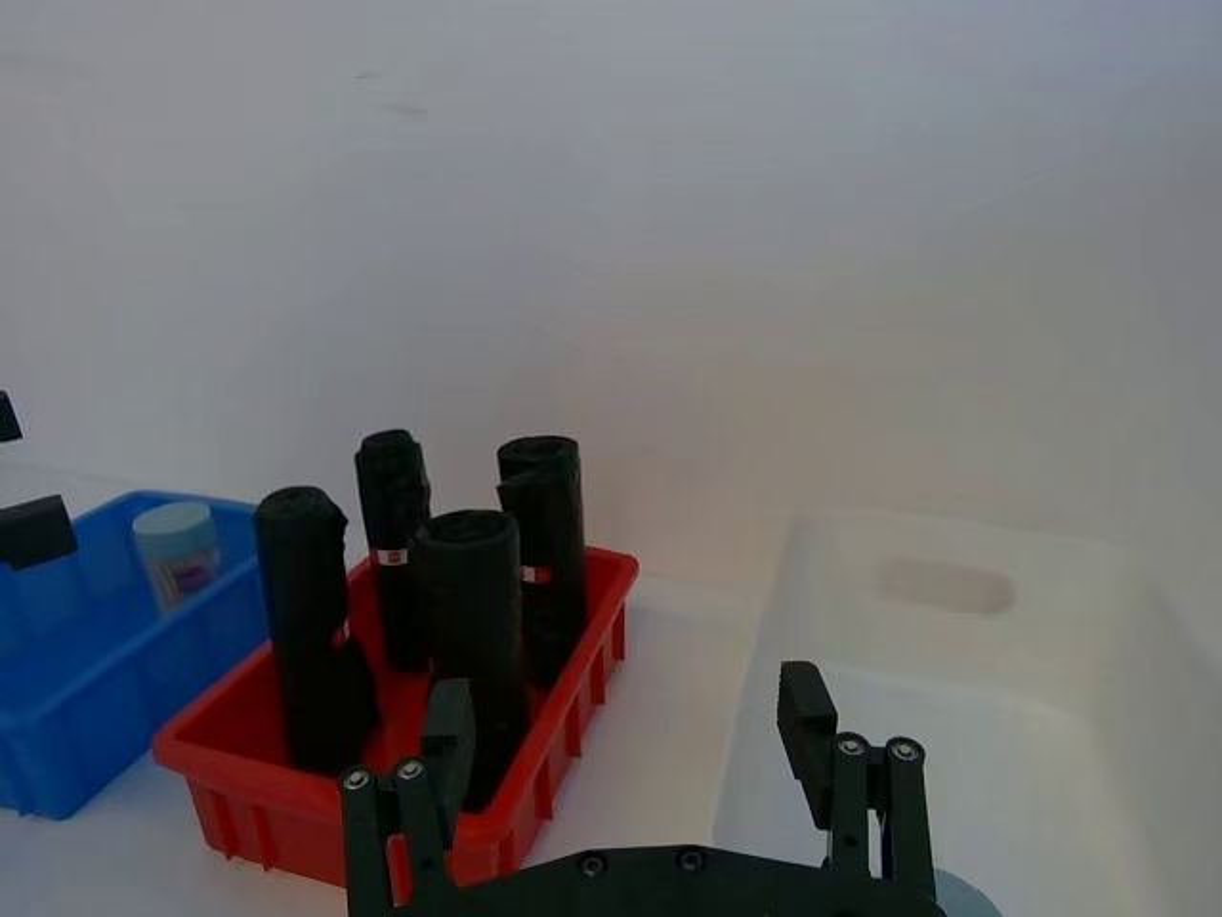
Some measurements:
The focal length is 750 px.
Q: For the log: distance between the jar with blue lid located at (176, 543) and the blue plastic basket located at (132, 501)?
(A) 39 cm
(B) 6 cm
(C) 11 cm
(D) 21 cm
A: C
